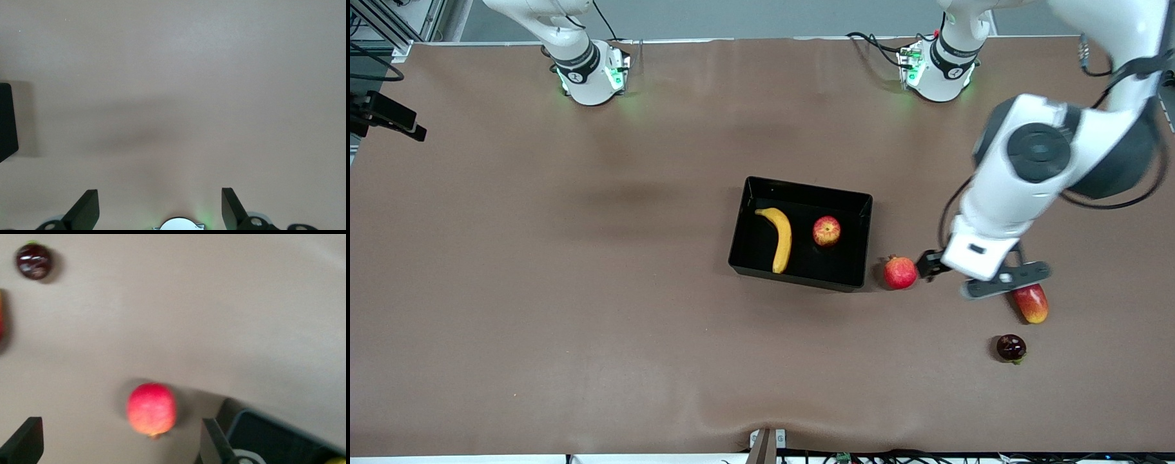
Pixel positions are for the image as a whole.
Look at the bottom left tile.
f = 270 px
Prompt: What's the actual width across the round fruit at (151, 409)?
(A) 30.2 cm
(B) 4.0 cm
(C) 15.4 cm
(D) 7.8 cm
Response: D

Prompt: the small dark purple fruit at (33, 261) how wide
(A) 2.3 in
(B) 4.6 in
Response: A

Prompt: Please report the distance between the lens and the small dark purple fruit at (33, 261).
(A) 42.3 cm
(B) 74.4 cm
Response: A

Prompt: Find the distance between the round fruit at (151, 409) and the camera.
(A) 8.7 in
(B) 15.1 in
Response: B

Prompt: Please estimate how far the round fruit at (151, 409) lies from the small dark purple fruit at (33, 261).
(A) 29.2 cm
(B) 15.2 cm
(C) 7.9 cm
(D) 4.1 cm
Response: A

